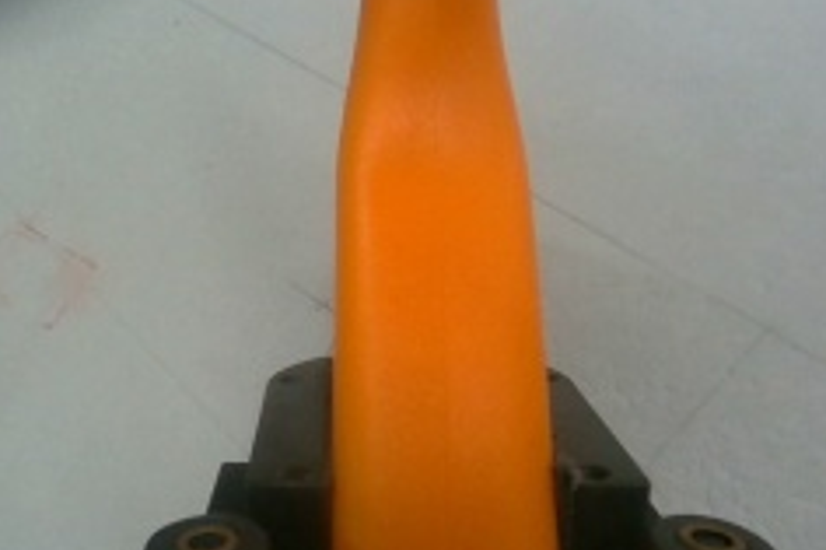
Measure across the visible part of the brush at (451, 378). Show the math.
Actual span ≈ 2.2 cm
Endpoints: (334, 378), (544, 378)
Apparent span = 544 − 334 = 210 px
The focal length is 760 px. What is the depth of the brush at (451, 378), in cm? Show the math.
Depth = focal length × actual span / apparent span = 760 × 2.2 / 210 = 8.0 cm
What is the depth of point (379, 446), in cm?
7.7
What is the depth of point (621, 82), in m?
0.188
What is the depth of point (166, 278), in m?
0.212
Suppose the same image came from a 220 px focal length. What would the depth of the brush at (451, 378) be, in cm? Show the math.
Depth = focal length × actual span / apparent span = 220 × 2.2 / 210 = 2.3 cm
